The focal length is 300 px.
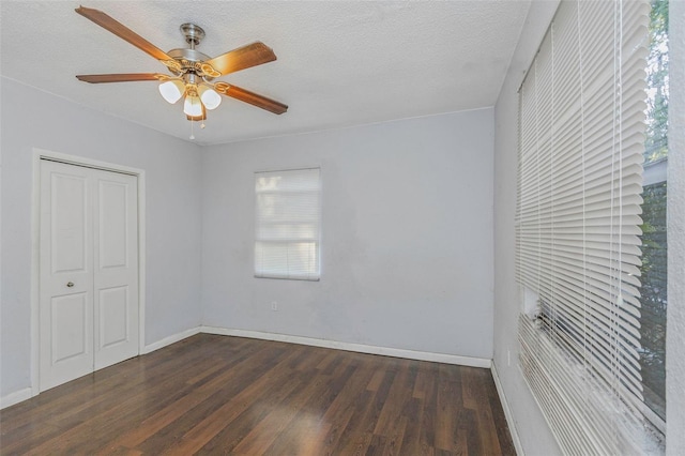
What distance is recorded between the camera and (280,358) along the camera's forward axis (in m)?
3.45

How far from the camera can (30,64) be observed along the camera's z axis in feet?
7.48

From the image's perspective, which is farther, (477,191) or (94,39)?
(477,191)

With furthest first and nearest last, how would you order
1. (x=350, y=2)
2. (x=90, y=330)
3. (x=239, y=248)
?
(x=239, y=248), (x=90, y=330), (x=350, y=2)

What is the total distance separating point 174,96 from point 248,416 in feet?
7.70

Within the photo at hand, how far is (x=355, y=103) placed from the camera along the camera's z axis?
3.02m

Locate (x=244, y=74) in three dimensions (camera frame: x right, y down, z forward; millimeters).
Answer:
(-785, -1231, 2418)

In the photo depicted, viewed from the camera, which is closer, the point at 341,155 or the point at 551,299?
the point at 551,299

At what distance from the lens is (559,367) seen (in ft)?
4.05

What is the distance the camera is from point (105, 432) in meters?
2.16

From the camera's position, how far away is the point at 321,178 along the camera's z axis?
3.81 m

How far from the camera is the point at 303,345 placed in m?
3.84

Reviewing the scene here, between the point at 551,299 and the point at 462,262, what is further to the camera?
the point at 462,262

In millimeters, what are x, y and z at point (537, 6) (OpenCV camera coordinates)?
(1014, -1148, 1566)

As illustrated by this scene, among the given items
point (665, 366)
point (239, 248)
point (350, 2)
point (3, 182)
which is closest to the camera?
point (665, 366)

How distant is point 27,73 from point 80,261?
1.70 meters

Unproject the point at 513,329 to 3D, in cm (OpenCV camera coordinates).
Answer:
(121, 72, 213)

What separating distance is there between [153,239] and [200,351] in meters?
1.50

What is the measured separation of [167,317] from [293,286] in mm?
1677

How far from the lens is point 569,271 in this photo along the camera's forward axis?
119 cm

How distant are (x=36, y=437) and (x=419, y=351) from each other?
3267 mm

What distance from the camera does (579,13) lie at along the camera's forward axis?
1078mm

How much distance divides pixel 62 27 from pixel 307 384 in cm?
320
